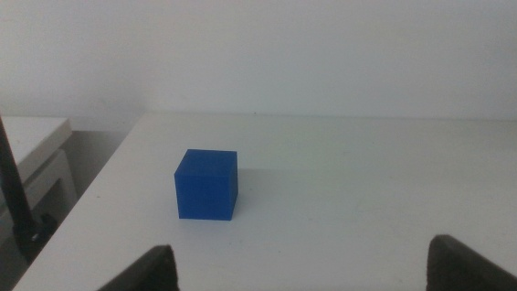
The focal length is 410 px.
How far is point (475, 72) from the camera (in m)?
0.616
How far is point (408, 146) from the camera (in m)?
0.566
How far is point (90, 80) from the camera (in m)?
0.630
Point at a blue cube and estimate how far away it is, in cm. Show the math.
Position in the image: (205, 186)
Opposite edges: (206, 150), (206, 219)
Size in the image = 219 - 150 = 69 px
True size ≈ 6.9 cm
Depth = focal length * true size / size in the image = 410 * 6.9 / 69 = 41.0 cm
